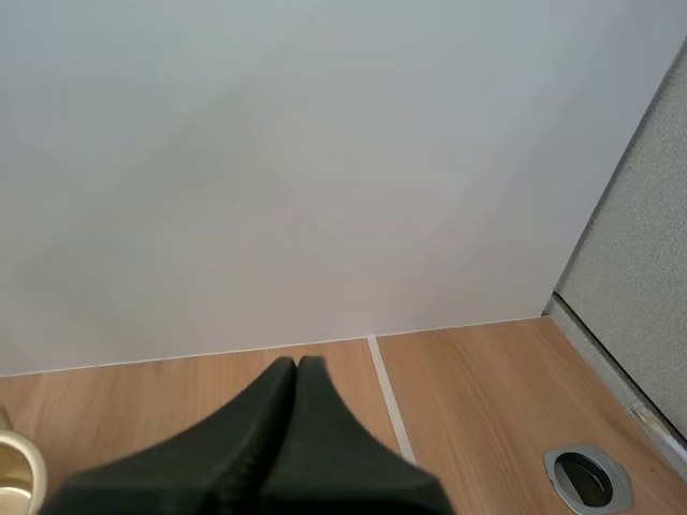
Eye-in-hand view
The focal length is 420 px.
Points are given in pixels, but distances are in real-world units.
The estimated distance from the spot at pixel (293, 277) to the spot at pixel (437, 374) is 8.6 in.
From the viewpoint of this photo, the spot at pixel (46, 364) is 19.6 in away.
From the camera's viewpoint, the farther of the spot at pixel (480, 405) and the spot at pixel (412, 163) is the spot at pixel (480, 405).
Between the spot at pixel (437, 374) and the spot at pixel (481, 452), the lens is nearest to the spot at pixel (481, 452).
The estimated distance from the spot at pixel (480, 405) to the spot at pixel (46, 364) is 20.5 in.
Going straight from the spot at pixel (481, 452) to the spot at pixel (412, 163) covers 12.3 in.
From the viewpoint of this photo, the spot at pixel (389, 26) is 12.7 in away.
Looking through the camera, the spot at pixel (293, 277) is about 18.7 in away.
